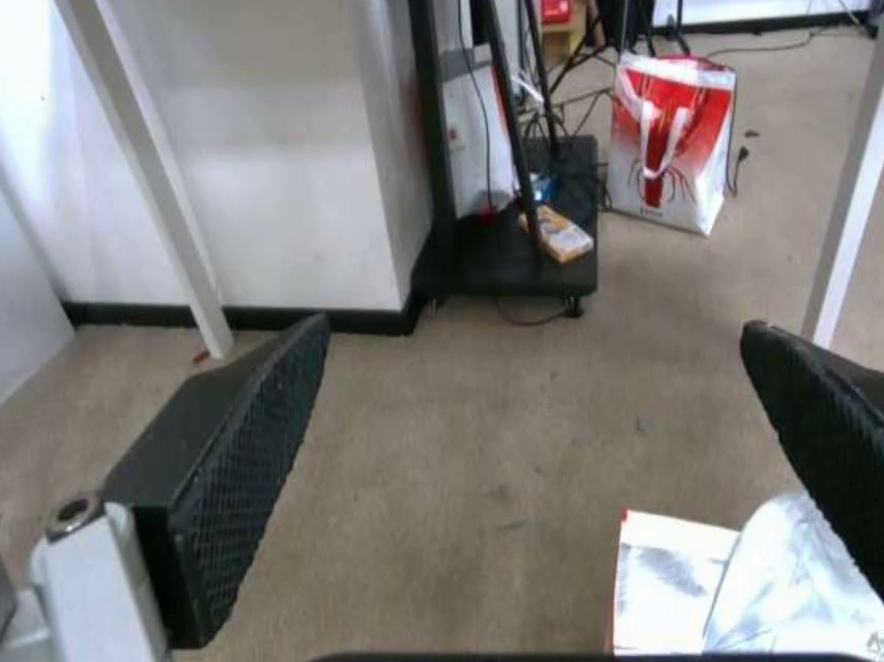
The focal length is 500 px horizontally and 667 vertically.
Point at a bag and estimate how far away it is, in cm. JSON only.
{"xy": [673, 102], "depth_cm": 116.6}
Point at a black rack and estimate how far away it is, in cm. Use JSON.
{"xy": [473, 254], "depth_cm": 114.5}
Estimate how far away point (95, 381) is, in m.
1.10
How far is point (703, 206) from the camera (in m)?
1.23
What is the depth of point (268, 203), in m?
1.01
